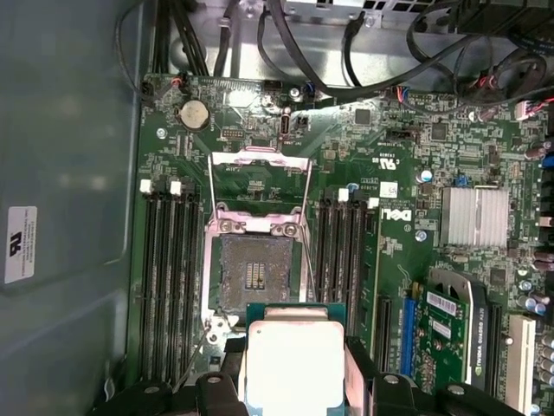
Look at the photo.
Prompt: Could you tell me how far apart the point at (177,81) and the motherboard located at (408,173) really are?
Response: 176 mm

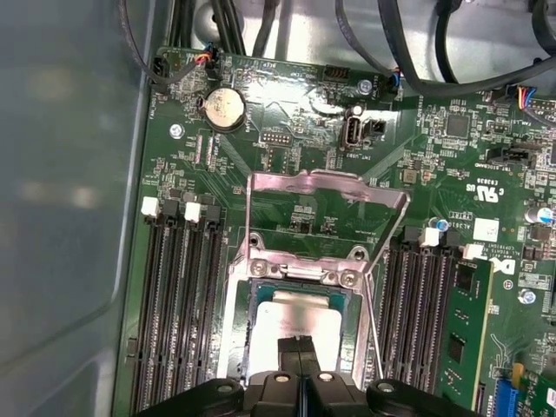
Prompt: Could you tell me how far apart the point at (258,282) and the cpu located at (301,314) really are?
Response: 27 mm

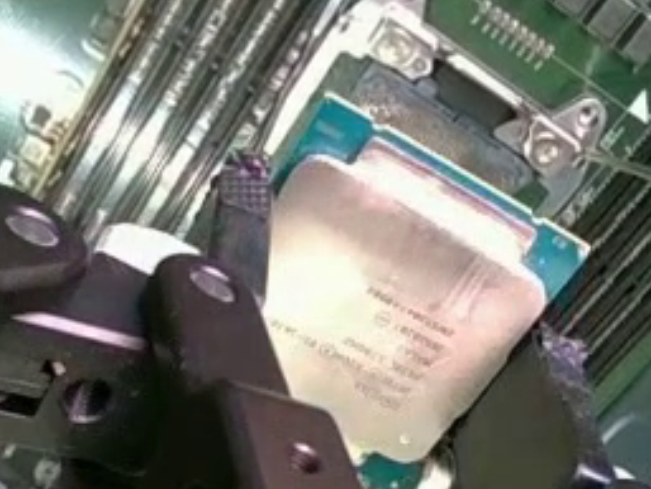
Prompt: Could you tell me how far apart the cpu located at (388,333) and the point at (11,193) really are?
Response: 61 mm

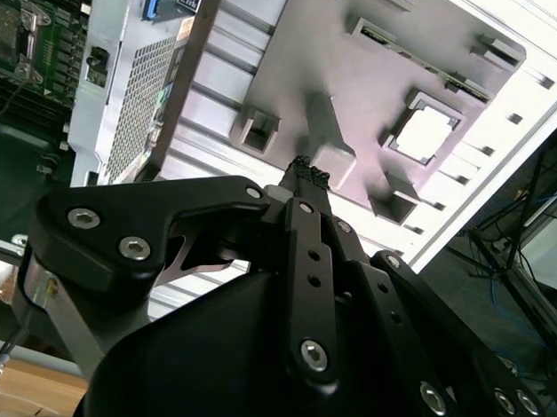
Prompt: Could you tell me how far apart the cpu located at (427,134) and the point at (306,255) really are?
Response: 303 mm

